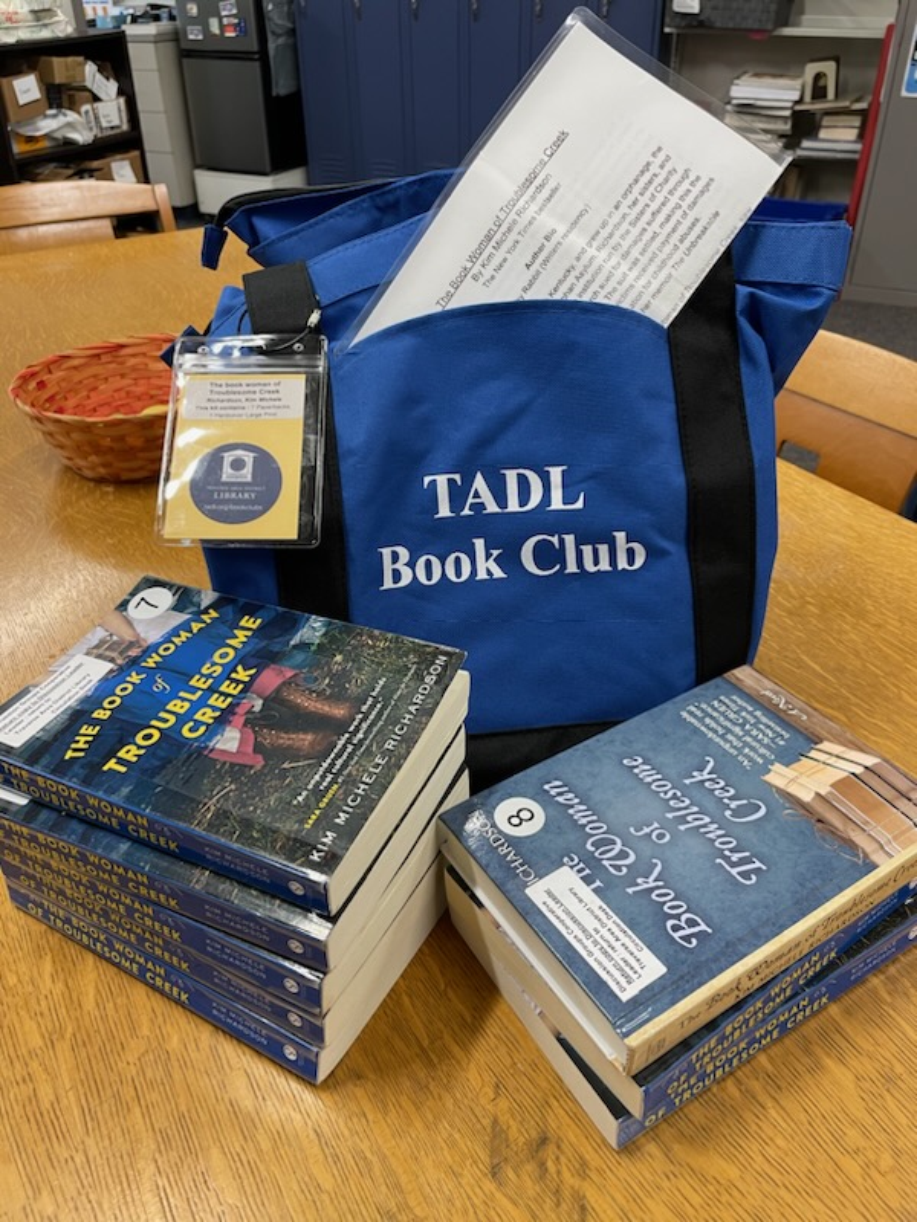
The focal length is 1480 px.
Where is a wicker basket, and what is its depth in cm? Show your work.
Location: (101, 405)
Edges: (11, 385), (164, 420)
Size in the image = √((164 − 11)² + (420 − 385)²) = 157 px
Physical size ≈ 13.6 cm
Distance from the camera = focal length × physical size / size in the image = 1480 × 13.6 / 157 = 128.2 cm
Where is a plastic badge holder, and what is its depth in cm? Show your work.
Location: (245, 442)
Edges: (228, 546), (262, 335)
Size in the image = √((262 − 228)² + (546 − 335)²) = 214 px
Physical size ≈ 13.4 cm
Distance from the camera = focal length × physical size / size in the image = 1480 × 13.4 / 214 = 92.7 cm
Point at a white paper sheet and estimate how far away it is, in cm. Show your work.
Location: (584, 197)
Edges: (358, 323), (737, 133)
Size in the image = √((737 − 358)² + (323 − 133)²) = 424 px
Physical size ≈ 26.3 cm
Distance from the camera = focal length × physical size / size in the image = 1480 × 26.3 / 424 = 91.8 cm
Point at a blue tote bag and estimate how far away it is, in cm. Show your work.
Location: (538, 465)
Edges: (213, 332), (772, 538)
Size in the image = √((772 − 213)² + (538 − 332)²) = 596 px
Physical size ≈ 36.7 cm
Distance from the camera = focal length × physical size / size in the image = 1480 × 36.7 / 596 = 91.1 cm
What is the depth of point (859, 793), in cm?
81.3
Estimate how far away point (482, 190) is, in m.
0.919
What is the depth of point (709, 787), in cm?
82.4
